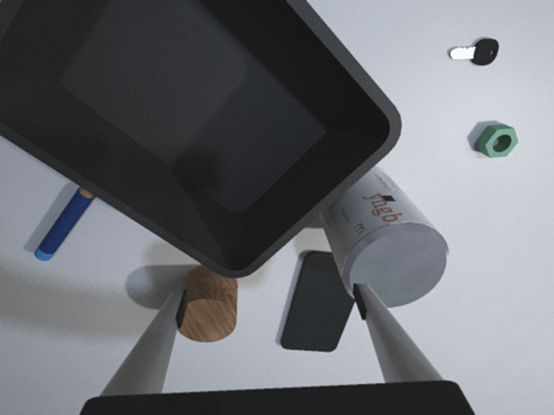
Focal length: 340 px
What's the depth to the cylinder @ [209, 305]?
about 31.2 cm

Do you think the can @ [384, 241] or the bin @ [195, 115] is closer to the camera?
the can

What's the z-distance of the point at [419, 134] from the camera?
about 30.0 cm

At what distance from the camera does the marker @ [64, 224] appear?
about 30.0 cm

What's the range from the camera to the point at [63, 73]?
about 25.2 cm

